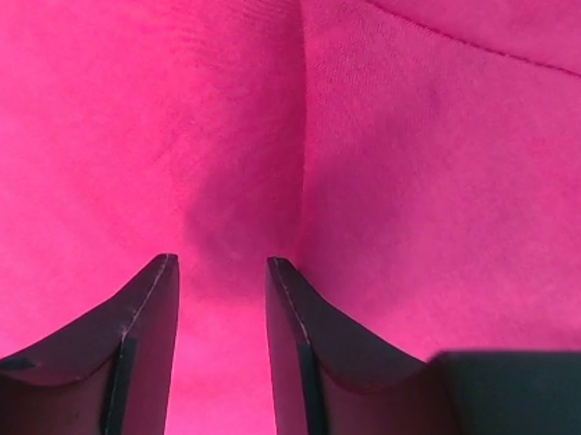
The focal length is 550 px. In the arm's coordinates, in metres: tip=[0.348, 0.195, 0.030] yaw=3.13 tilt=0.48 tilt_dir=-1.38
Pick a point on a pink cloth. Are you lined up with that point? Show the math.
Pink cloth: pixel (388, 77)
Spot straight below the gripper: (224, 242)
Error right in the image ≈ 0.039 m
Error up in the image ≈ 0.051 m
Image right, in the arm's axes = (cos(yaw), sin(yaw)) = (cos(3.13), sin(3.13)) = (-1.000, 0.012)
Image up, in the arm's axes = (-sin(yaw), cos(yaw)) = (-0.012, -1.000)
Move = error right × image right + error up × image up = 0.039 × (-1.000, 0.012) + 0.051 × (-0.012, -1.000) = (-0.040, -0.051) m
Goal = tip + move = (0.348, 0.195) + (-0.040, -0.051) = (0.308, 0.144) m
Length of the move = √((-0.040)² + (-0.051)²) = 0.065 m
Lined up (within 0.02 m)? 0.065 ≥ 0.02, so no
